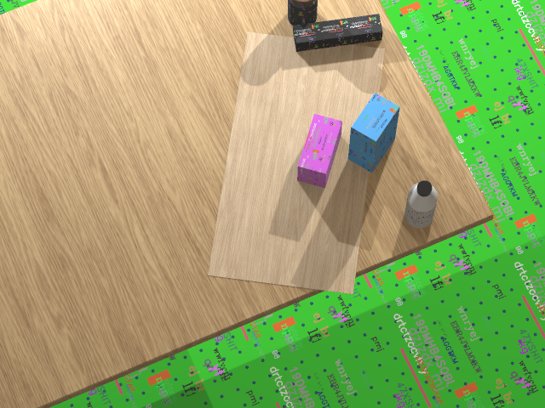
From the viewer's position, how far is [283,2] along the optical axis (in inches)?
147.20

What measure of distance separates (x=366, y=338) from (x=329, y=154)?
0.89 meters

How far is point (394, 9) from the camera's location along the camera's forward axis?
463.5 cm

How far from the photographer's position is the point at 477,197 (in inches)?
140.29

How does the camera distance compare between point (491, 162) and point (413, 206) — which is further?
point (491, 162)

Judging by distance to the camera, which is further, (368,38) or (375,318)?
(375,318)

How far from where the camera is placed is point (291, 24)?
3.71m

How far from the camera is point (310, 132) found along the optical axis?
3538mm

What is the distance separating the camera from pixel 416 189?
3421 mm

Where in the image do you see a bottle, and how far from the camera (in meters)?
(421,204), 3.436 meters

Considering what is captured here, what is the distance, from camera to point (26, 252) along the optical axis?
11.549 ft

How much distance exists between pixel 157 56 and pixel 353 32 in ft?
1.39

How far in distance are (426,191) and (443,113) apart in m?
1.14

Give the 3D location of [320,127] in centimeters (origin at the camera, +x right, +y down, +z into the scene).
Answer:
(9.9, -15.7, 354.1)

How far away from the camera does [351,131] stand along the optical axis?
3.46 meters

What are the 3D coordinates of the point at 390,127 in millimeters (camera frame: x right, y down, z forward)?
(240, -155, 3496)

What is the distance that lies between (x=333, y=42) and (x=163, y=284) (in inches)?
25.49

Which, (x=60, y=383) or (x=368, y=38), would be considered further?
(x=368, y=38)
